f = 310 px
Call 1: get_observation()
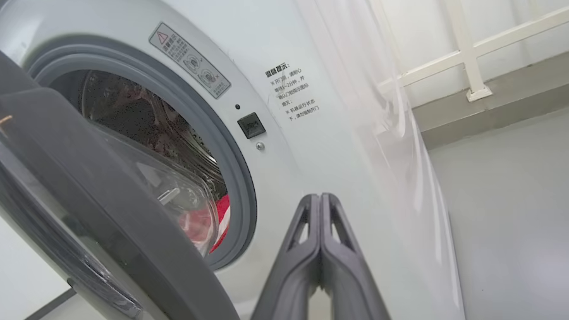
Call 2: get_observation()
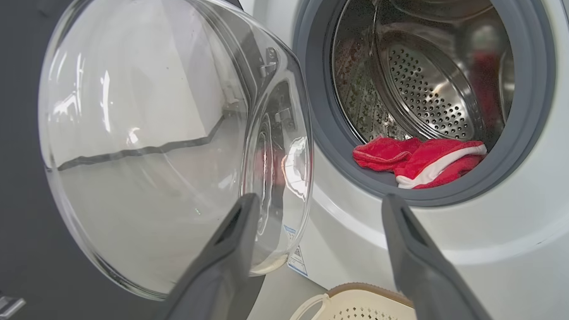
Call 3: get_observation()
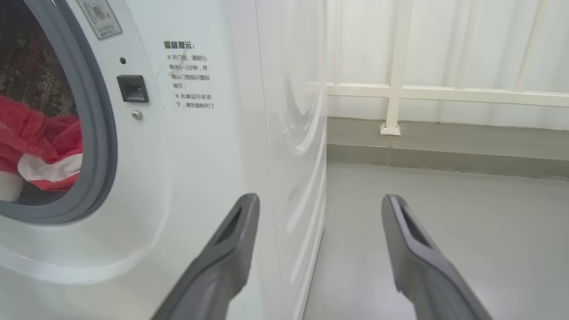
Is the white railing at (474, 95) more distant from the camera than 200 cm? nope
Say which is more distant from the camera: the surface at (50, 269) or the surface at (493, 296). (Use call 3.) the surface at (493, 296)
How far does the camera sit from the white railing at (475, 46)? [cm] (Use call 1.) roughly 102.9 cm
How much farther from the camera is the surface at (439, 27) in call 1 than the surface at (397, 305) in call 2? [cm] 59.4 cm
